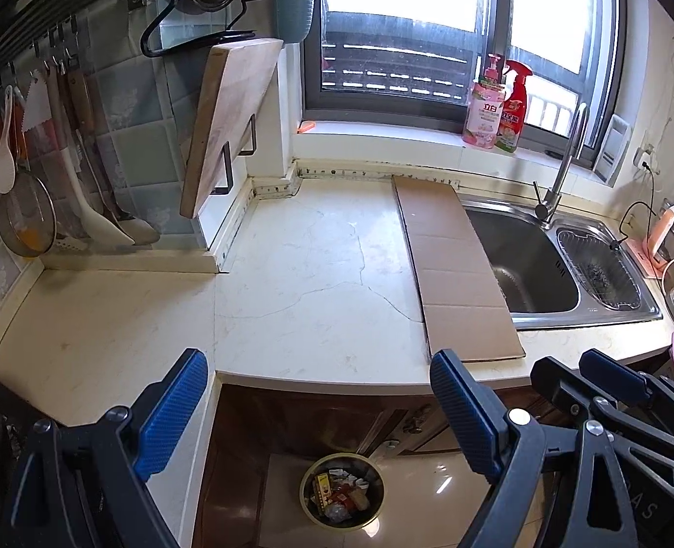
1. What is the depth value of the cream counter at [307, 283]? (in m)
Maybe 0.495 metres.
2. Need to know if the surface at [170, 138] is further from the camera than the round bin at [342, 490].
Nope.
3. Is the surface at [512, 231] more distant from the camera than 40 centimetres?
Yep.
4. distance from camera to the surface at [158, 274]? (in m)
That's 0.490 metres.
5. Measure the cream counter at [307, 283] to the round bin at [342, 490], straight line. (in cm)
Approximately 73.4 centimetres.
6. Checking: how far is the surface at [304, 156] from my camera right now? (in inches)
Roughly 28.9 inches from the viewpoint.
